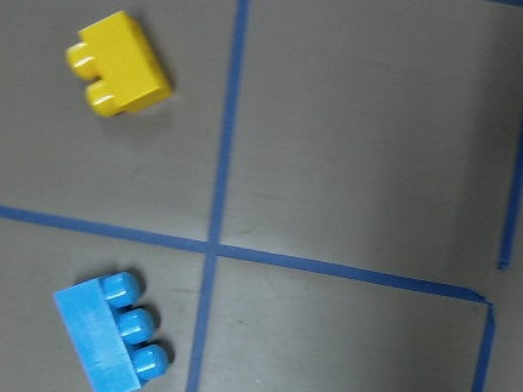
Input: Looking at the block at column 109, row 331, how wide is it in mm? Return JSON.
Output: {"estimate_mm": 62}
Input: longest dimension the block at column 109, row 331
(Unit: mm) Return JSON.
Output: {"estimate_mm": 95}
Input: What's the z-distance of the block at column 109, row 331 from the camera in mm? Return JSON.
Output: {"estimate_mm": 446}
